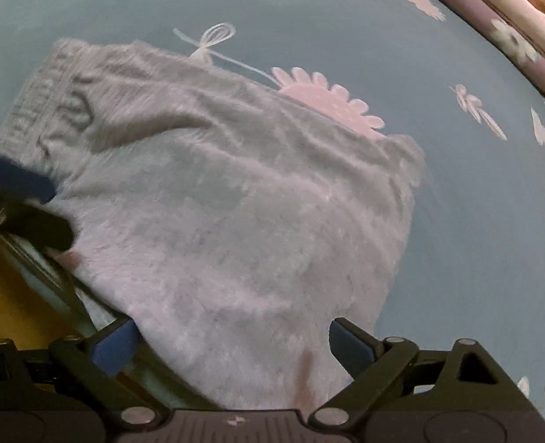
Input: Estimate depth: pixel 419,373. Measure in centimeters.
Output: 8.1
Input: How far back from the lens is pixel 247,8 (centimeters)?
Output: 36.2
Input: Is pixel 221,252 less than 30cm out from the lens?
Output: Yes
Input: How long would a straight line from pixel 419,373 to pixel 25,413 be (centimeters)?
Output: 10.1
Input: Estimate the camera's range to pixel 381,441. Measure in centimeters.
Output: 4.9
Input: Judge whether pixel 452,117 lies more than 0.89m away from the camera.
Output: No
